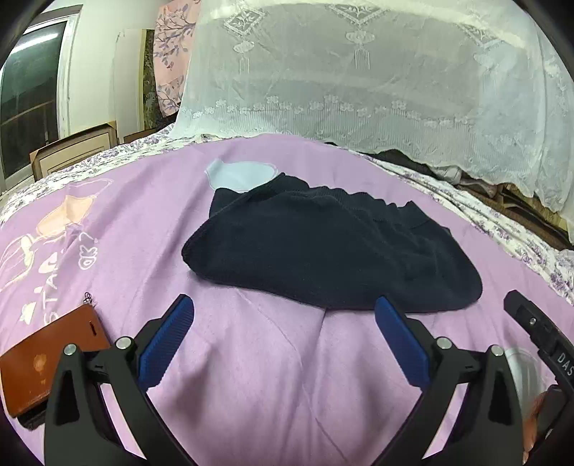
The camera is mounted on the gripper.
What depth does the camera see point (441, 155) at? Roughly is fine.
55 centimetres

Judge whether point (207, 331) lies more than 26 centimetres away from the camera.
No

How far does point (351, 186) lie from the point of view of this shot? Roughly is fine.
43 centimetres

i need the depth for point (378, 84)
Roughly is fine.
55 centimetres

